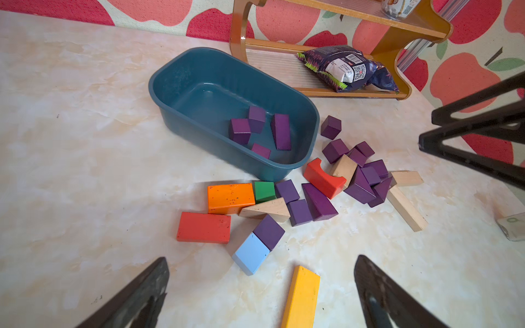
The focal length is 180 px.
On which side, left or right, of the fingers is the yellow block near x=300, y=295?
right

Is the separation between the red arch block near x=324, y=177 and the tool tip below 0.4 meters?
yes

What up/down adjustment of the end effector, in its own frame, centers it on the yellow block near x=300, y=295?
0.135 meters down

